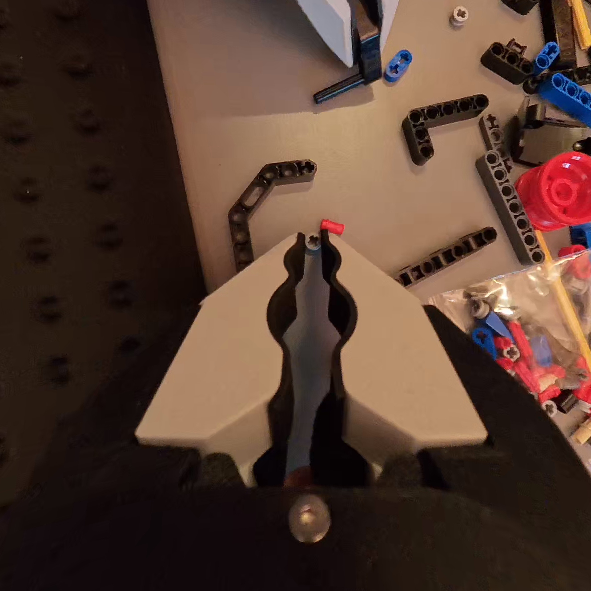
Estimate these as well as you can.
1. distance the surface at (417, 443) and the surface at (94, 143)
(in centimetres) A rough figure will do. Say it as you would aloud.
Fourteen centimetres
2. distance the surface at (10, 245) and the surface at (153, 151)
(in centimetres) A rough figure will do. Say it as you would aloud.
Six centimetres
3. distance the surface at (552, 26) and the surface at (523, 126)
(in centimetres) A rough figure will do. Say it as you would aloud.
Six centimetres
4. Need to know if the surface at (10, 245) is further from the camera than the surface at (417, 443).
Yes
